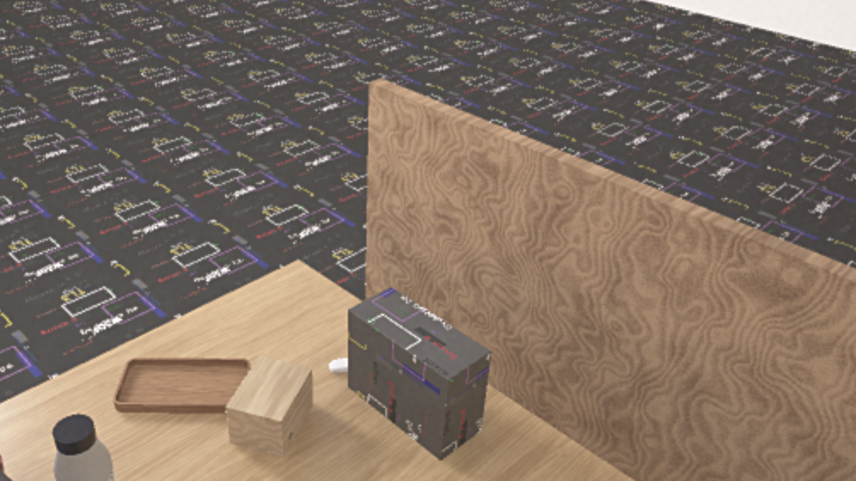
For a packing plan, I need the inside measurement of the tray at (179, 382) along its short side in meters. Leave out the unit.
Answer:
0.065
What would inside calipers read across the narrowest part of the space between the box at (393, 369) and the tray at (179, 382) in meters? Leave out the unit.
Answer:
0.101
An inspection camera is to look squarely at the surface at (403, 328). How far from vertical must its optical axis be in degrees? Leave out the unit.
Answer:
0
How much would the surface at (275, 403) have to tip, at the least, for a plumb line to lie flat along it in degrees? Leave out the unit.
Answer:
90
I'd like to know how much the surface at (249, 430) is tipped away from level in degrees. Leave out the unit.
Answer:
90
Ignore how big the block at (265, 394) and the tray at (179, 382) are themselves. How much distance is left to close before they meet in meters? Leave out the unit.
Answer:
0.006
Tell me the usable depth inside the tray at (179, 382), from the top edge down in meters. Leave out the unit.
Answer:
0.009
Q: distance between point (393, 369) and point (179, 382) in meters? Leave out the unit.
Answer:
0.230
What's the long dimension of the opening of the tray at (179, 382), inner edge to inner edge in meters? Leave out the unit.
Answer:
0.125
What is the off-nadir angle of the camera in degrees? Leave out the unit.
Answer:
57
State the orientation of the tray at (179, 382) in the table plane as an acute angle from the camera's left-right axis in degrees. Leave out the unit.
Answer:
4
